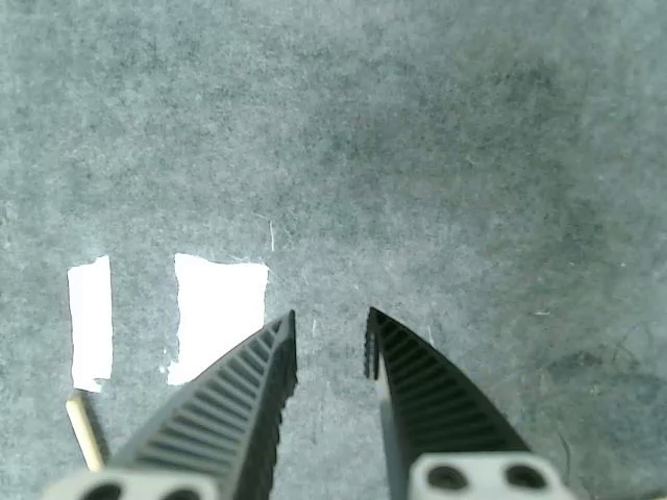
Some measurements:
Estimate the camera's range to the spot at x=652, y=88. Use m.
0.160 meters.
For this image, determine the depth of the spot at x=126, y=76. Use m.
0.160 meters.
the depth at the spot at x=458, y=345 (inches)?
7.3 inches.
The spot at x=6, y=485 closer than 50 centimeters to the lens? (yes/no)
Yes.
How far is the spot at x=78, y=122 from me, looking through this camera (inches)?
6.5 inches.
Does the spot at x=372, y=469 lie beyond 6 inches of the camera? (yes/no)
Yes.
